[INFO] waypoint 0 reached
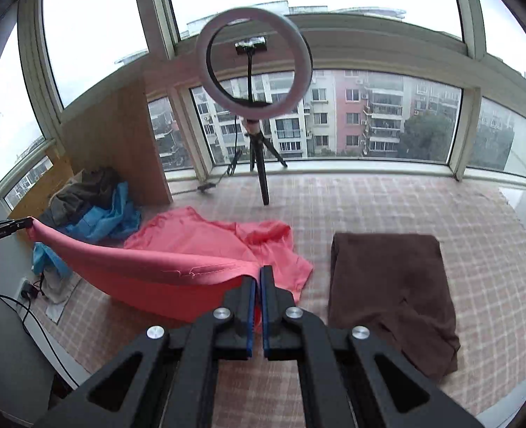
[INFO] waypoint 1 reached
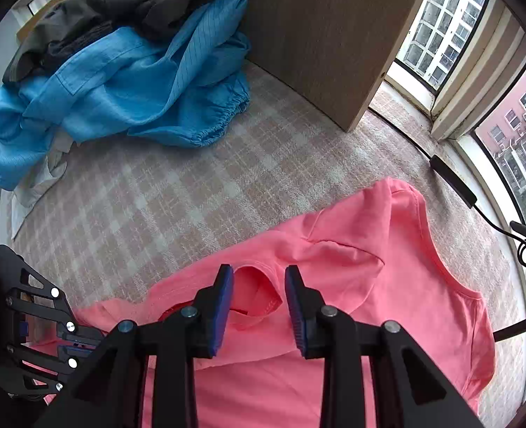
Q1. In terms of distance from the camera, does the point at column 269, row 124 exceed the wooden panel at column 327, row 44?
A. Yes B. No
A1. A

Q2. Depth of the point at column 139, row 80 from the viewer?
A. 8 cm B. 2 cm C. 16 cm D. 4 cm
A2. C

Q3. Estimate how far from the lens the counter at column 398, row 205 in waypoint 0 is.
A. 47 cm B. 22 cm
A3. A

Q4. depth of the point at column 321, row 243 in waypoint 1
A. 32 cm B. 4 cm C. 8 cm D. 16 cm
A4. D

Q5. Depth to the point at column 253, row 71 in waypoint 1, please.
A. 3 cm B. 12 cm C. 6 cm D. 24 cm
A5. D

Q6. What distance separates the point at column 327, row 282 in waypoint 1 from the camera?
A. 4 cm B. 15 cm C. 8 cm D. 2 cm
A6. B

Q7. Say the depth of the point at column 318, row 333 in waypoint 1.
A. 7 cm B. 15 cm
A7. A

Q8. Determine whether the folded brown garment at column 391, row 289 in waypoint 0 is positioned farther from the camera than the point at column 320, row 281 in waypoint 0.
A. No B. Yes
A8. A

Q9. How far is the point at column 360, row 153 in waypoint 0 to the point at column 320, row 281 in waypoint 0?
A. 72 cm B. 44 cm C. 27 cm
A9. B

